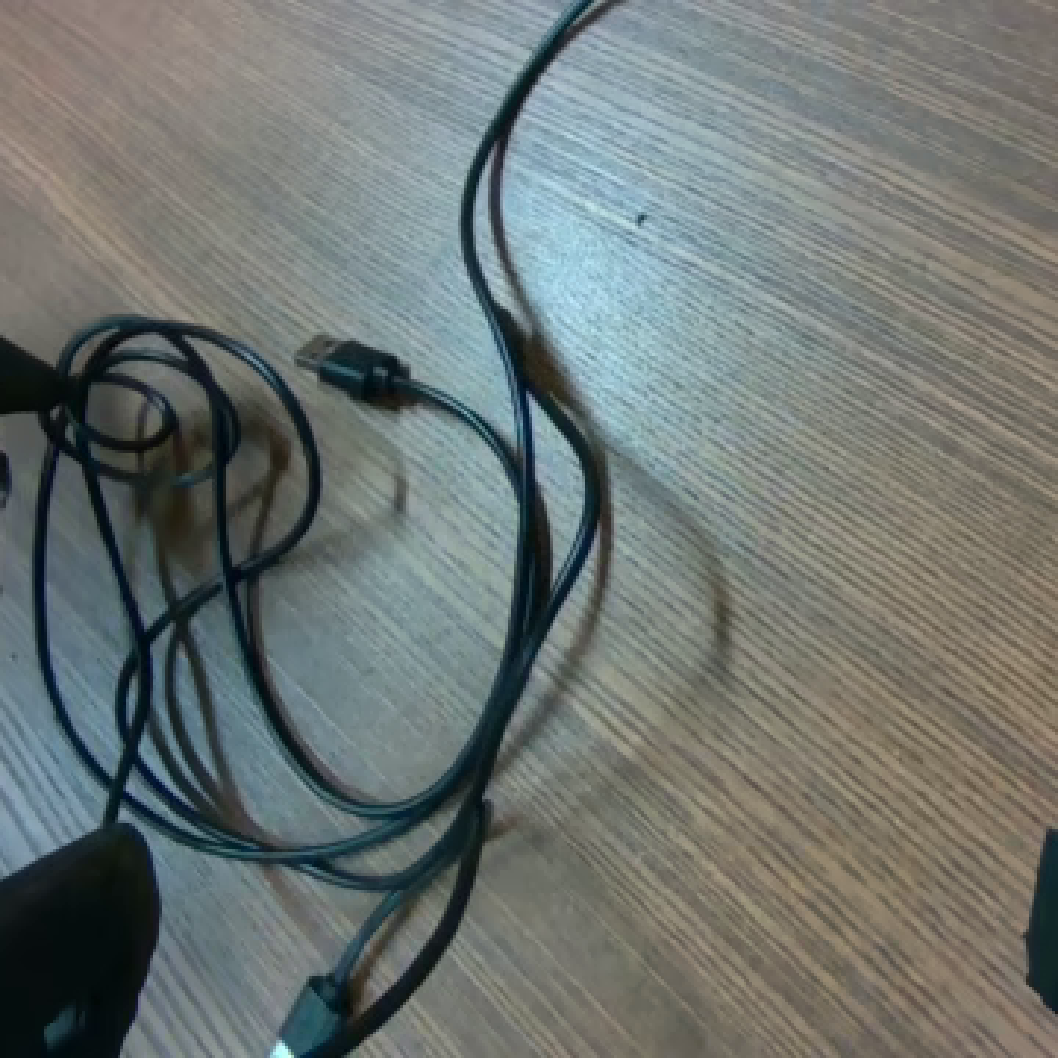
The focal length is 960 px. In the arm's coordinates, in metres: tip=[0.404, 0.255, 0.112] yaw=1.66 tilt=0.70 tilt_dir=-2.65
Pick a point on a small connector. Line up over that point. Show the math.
Small connector: at (354, 365)
Where the gripper would land: (785, 797)
Gap right in the image ≈ -0.115 m
Gap up in the image ≈ 0.113 m
Image right, in the arm's axes = (cos(yaw), sin(yaw)) = (cos(1.66), sin(1.66)) = (-0.089, 0.996)
Image up, in the arm's axes = (-sin(yaw), cos(yaw)) = (-0.996, -0.089)
Move = gap right · image right + gap up · image up = -0.115 · (-0.089, 0.996) + 0.113 · (-0.996, -0.089) = (-0.102, -0.125) m
New position = tip + move = (0.404, 0.255) + (-0.102, -0.125) = (0.302, 0.130) m
Length of the move = √((-0.102)² + (-0.125)²) = 0.161 m
Lined up to begin with (within 0.02 m)? 0.161 ≥ 0.02, so no
